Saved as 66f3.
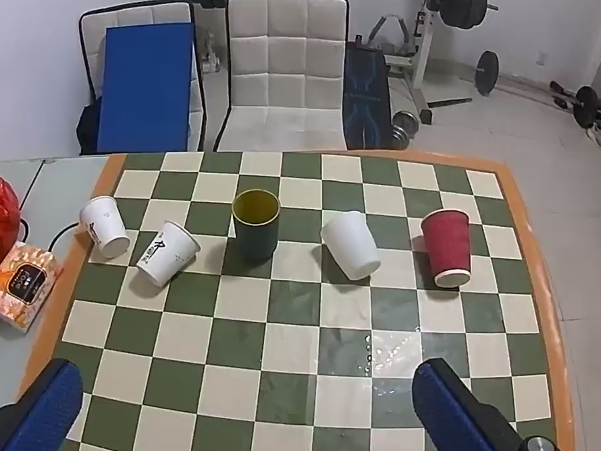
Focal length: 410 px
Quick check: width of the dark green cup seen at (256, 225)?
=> Just about 6.4 centimeters.
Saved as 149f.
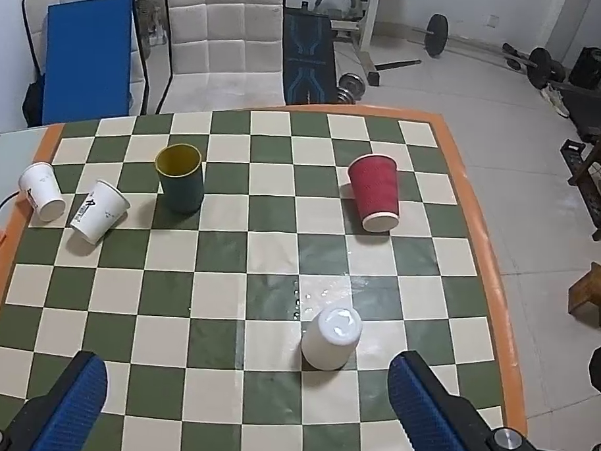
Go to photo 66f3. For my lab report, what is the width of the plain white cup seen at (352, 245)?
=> About 7.0 centimeters.
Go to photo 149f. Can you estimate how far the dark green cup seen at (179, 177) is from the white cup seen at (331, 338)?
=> 30.8 centimeters or so.
